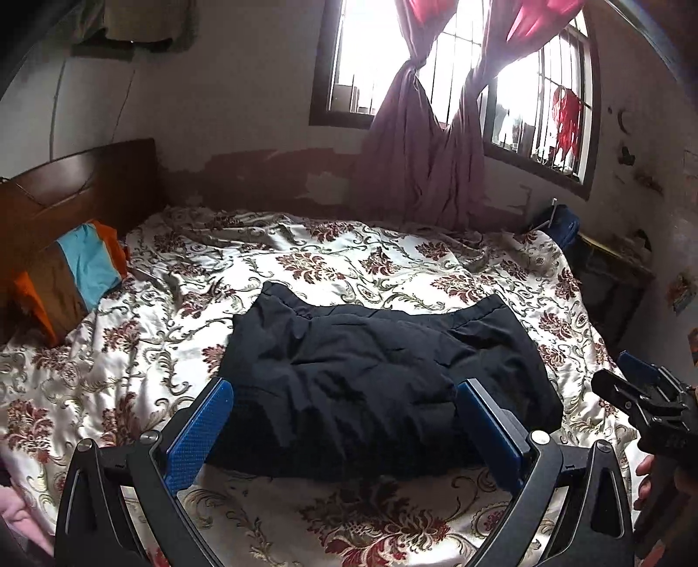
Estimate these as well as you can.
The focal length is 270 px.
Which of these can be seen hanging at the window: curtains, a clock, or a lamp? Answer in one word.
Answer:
Curtains
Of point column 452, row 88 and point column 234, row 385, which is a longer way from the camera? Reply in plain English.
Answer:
The more distant is point column 452, row 88.
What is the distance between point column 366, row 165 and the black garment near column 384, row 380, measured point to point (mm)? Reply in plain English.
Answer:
About 1085 millimeters.
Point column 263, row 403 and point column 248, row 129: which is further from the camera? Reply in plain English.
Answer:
Point column 248, row 129 is the more distant one.
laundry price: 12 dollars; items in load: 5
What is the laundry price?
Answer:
12 dollars
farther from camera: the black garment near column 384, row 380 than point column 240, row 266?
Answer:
no
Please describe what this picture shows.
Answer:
A dark garment lies spread on a bed with a white and red floral cover, with gripper fingers in front and a window with tied pinkish curtains behind.
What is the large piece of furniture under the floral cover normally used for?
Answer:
sleeping on
